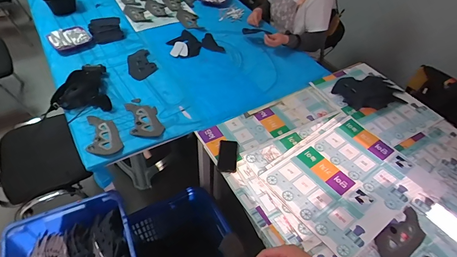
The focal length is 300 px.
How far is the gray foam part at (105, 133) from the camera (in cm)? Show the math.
Opposite edges: (98, 117), (98, 156)
Actual size ≈ 14.7 cm
Size in pixels = 156 − 117 = 39 px
Depth = focal length × actual size / size in pixels = 300 × 14.7 / 39 = 113.1 cm
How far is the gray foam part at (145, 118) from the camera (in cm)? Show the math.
Opposite edges: (125, 104), (162, 134)
Actual size ≈ 19.3 cm
Size in pixels = √((162 − 125)² + (134 − 104)²) = 48 px
Depth = focal length × actual size / size in pixels = 300 × 19.3 / 48 = 120.6 cm
